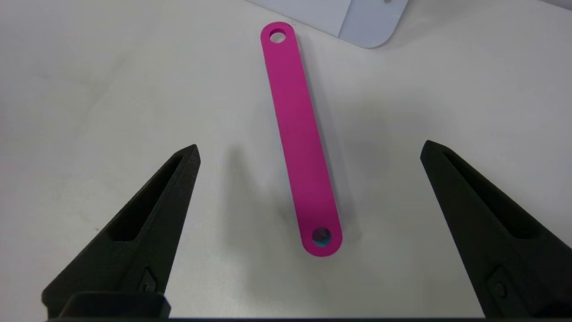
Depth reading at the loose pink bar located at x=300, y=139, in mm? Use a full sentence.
From where the picture was taken, the loose pink bar located at x=300, y=139 is about 151 millimeters away.
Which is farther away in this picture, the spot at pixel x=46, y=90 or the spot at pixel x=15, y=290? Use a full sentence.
Between the spot at pixel x=46, y=90 and the spot at pixel x=15, y=290, the one lying at greater depth is the spot at pixel x=46, y=90.
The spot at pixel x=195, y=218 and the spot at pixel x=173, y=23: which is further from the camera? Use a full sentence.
In terms of distance to the camera, between the spot at pixel x=195, y=218 and the spot at pixel x=173, y=23 the larger belongs to the spot at pixel x=173, y=23.
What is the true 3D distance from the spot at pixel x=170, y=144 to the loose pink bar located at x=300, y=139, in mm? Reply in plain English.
Straight-line distance, the spot at pixel x=170, y=144 to the loose pink bar located at x=300, y=139: 76 millimeters.
